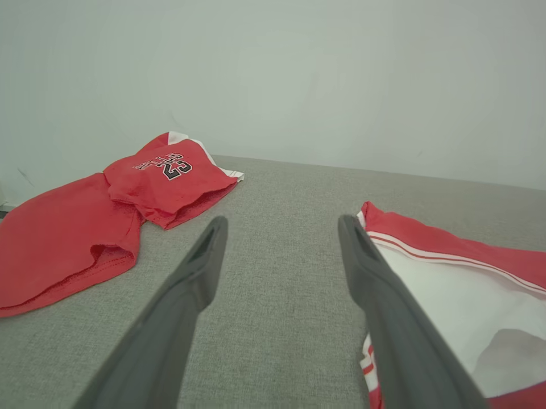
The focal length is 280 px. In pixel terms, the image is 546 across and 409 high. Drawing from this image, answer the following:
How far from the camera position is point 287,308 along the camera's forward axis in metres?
0.227

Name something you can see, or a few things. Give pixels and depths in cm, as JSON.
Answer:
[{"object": "white panel", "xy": [462, 296], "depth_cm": 21.0}]

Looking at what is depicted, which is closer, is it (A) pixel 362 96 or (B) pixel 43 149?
(A) pixel 362 96

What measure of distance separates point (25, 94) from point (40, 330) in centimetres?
75.1

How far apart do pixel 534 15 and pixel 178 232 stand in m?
0.748

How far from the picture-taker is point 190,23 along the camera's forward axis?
1.912 ft

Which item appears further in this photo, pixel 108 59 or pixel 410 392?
pixel 108 59

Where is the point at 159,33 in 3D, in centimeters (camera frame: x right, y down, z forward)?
(-24.0, -36.4, 59.7)

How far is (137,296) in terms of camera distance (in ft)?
0.770

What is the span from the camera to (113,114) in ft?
2.261

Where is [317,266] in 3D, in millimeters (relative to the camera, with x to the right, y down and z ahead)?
(43, 60, 264)

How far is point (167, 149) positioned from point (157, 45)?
34.9 centimetres

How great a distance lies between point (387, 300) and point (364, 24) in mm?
628

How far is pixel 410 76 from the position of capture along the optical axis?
57.7 centimetres

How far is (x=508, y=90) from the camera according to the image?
56.2 cm

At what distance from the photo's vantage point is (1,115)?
0.724m

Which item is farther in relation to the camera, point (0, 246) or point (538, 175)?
point (538, 175)

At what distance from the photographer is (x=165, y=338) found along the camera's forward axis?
0.208ft
